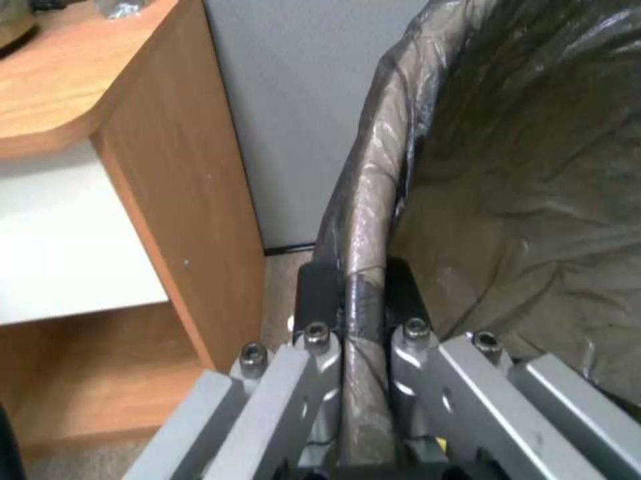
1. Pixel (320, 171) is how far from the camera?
Seen from the camera, pixel (320, 171) lies at a depth of 24.9 in.
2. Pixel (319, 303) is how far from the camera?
Seen from the camera, pixel (319, 303) lies at a depth of 4.5 in.
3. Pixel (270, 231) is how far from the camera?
Seen from the camera, pixel (270, 231) lies at a depth of 28.5 in.
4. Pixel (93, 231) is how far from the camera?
Seen from the camera, pixel (93, 231) lies at a depth of 12.0 in.
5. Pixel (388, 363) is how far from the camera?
Seen from the camera, pixel (388, 363) lies at a depth of 4.1 in.
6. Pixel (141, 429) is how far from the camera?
Seen from the camera, pixel (141, 429) lies at a depth of 20.3 in.
